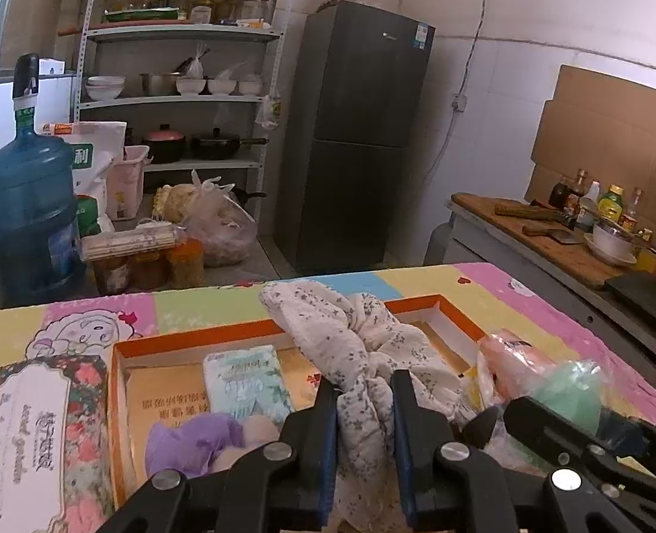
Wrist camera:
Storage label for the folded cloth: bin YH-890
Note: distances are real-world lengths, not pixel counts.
What's the straight distance from the point at column 467, row 214 over to the point at column 215, row 229?

743 mm.

Report the point-to-point distance between the bowl located at column 598, row 227 and the tissue pack located at column 247, row 377.

1087 mm.

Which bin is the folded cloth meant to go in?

The folded cloth should go in bin YH-890.

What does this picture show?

A black gripper holds a patterned white cloth over a shallow box on a colorful table, with kitchen shelves, a dark fridge and a counter behind it.

Guess how far the orange-rimmed box located at column 252, row 331 is from the lens.

273 mm.

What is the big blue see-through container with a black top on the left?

A large water bottle with a pump

The tissue pack located at column 247, row 377 vs the bowl located at column 598, row 227: is the first one farther from the camera? Write 1 for yes and 0 for no.

0

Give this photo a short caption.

Robot gripper holding cloth in a kitchen

